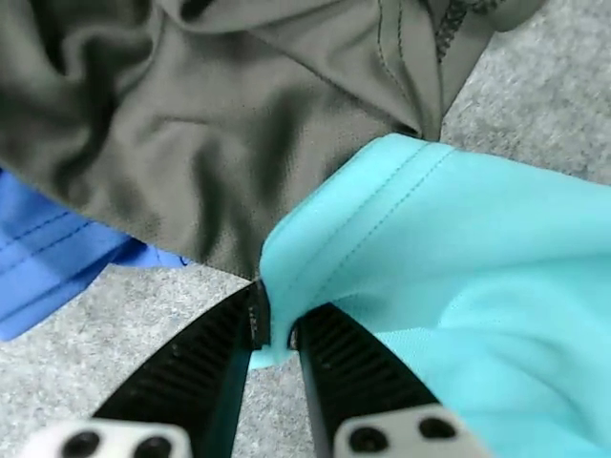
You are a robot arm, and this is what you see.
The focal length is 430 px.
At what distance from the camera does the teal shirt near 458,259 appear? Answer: 12.4 centimeters.
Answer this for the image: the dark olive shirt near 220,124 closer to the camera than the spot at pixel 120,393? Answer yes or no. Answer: No.
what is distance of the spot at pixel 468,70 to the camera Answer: 14.3 centimeters.
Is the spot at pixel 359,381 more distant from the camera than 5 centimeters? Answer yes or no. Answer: Yes.
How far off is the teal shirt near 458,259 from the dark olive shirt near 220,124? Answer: 8.1 centimeters.
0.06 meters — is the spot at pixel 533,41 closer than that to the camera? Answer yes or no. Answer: No.
